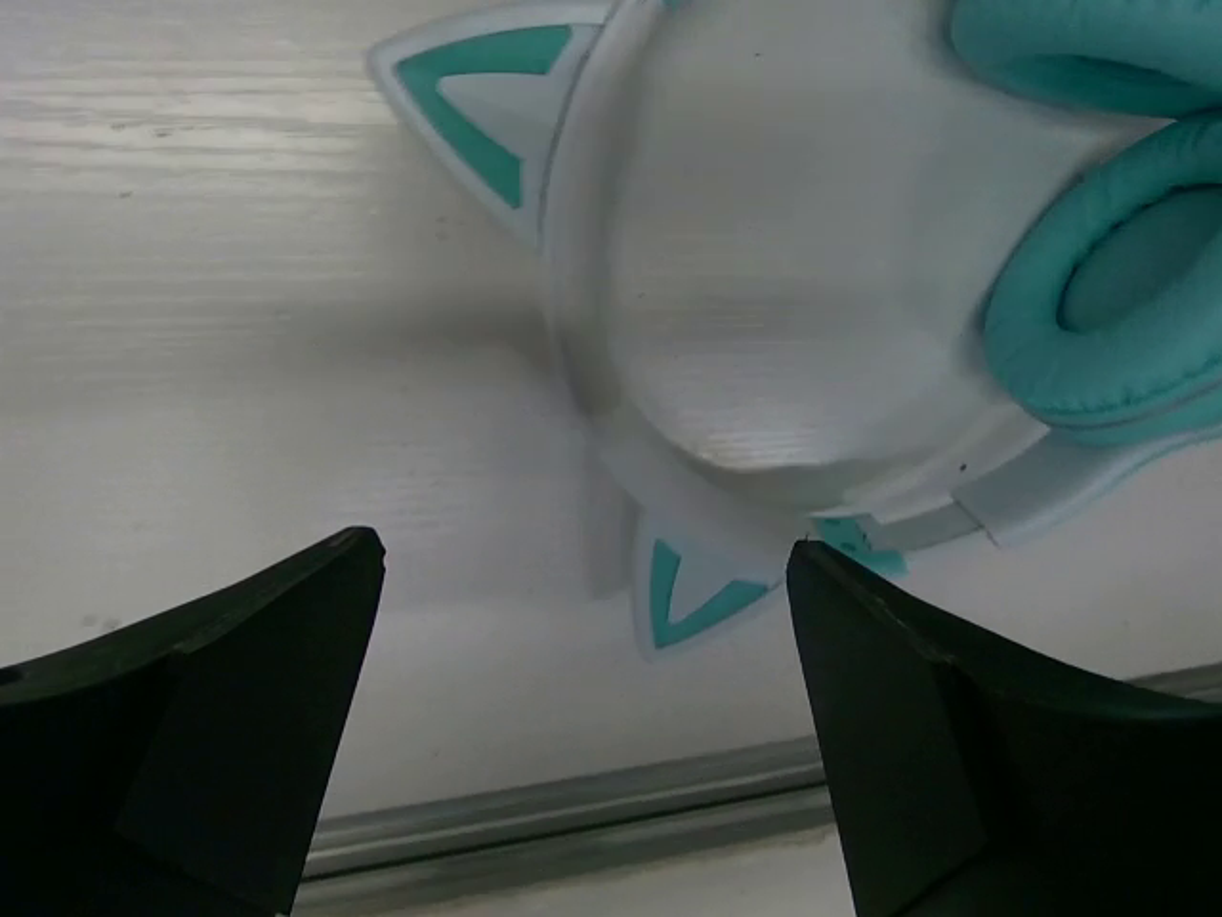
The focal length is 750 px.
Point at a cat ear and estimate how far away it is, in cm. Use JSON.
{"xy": [482, 81], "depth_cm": 18.0}
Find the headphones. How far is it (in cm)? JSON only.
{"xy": [1100, 329], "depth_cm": 19.1}
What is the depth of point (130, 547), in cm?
20.1
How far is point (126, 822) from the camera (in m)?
0.076
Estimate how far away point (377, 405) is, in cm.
20.2
